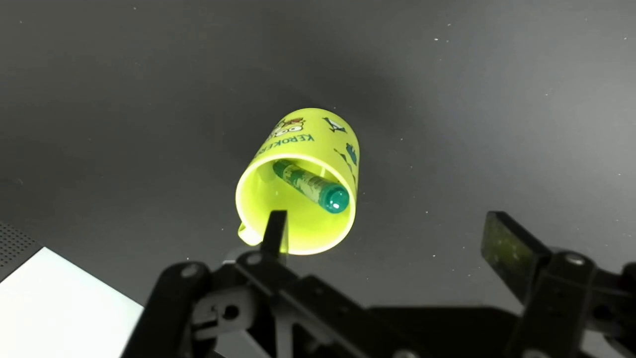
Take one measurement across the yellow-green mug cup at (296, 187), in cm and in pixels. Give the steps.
Physical span ≈ 12.2 cm
Endpoints: (290, 253), (304, 108)
Span in pixels = √((304 - 290)² + (253 - 108)²) = 146 px
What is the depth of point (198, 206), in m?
0.396
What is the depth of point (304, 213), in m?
0.303
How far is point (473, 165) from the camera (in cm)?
32.8
